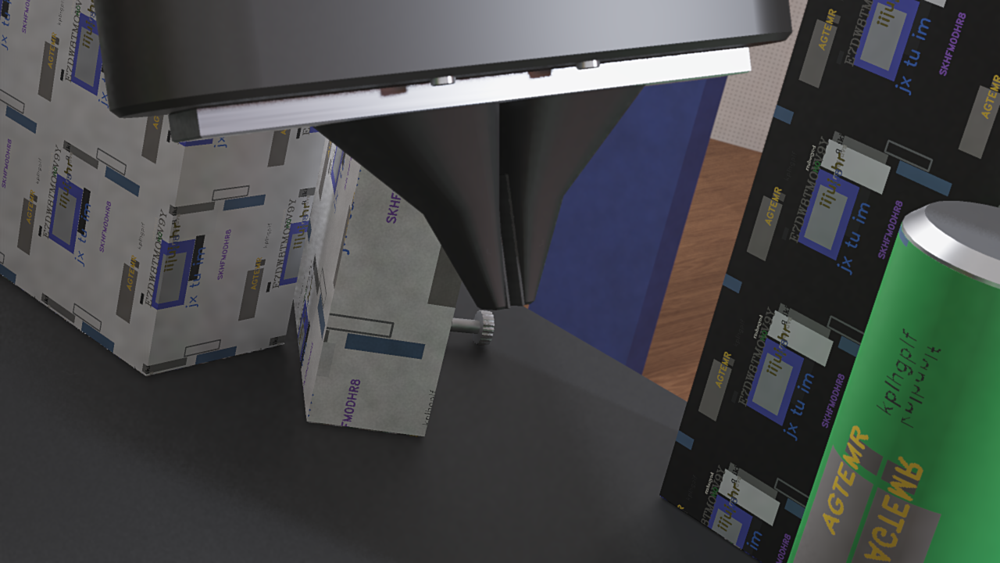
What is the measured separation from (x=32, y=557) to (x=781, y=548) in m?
0.214

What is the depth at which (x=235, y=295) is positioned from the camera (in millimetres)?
553

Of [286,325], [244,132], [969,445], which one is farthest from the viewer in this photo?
[286,325]

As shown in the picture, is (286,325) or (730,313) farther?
(286,325)

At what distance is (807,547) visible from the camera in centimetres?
43.7

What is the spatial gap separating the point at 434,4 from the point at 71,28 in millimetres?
234

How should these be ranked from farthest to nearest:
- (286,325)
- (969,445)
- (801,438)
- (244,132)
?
1. (286,325)
2. (801,438)
3. (969,445)
4. (244,132)

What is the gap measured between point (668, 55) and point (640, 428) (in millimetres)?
228

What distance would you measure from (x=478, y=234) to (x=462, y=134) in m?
0.023

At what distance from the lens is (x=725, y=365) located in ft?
1.704

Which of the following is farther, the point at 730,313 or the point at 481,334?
the point at 481,334

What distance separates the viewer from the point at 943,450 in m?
0.405

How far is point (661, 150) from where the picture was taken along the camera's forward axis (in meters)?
2.127

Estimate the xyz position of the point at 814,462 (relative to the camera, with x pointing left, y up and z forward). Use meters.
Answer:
(-0.090, -0.052, 0.501)

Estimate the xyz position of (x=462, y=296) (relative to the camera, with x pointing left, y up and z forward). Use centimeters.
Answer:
(1.4, -0.6, 65.6)

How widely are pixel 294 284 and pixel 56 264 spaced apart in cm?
7.6

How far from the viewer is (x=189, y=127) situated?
33.3cm

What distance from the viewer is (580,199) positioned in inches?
87.48

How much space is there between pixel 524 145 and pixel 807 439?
0.180m

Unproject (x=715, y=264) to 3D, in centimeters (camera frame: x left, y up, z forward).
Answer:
(-33.6, 2.6, 273.1)

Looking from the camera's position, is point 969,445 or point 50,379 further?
point 50,379

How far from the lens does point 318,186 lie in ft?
1.950

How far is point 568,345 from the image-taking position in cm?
63.6
